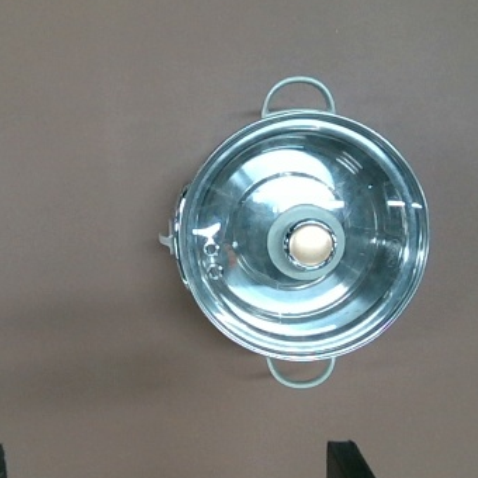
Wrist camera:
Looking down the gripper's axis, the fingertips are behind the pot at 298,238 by 12.2in.
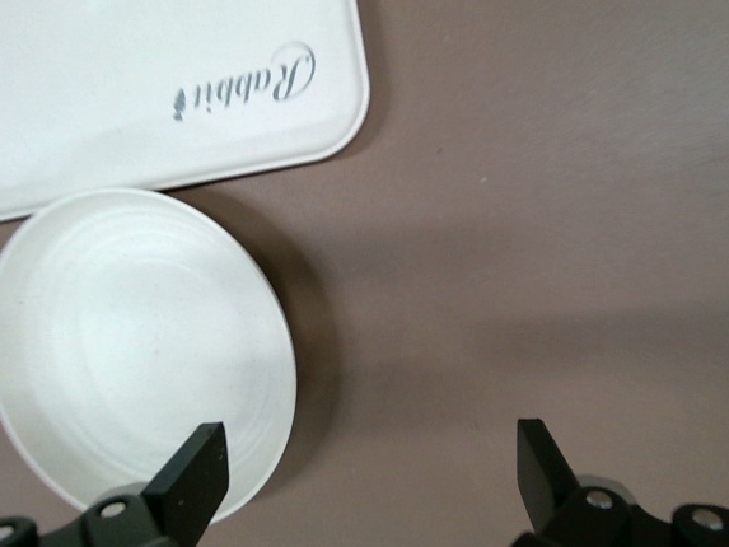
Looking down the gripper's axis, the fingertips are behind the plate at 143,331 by 5.2in.
